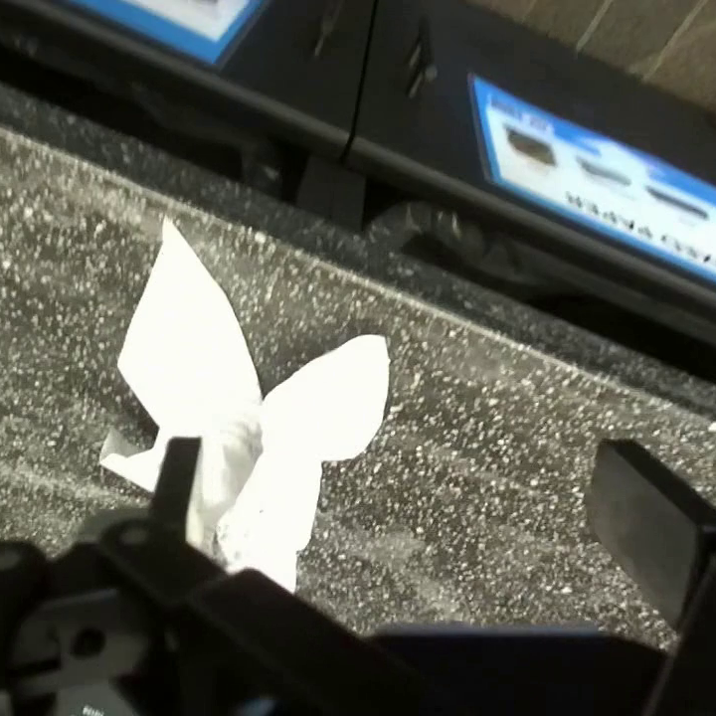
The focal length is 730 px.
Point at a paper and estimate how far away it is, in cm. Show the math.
Pixel: (270, 436)
Edge pixels: (120, 353), (325, 461)
Apparent size = √((325 − 120)² + (461 − 353)²) = 232 px
Physical size ≈ 10.6 cm
Distance from the camera = focal length × physical size ÷ apparent size = 730 × 10.6 ÷ 232 = 33.4 cm
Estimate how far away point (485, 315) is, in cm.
31.8
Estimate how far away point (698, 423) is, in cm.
32.4
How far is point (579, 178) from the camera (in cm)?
54.8
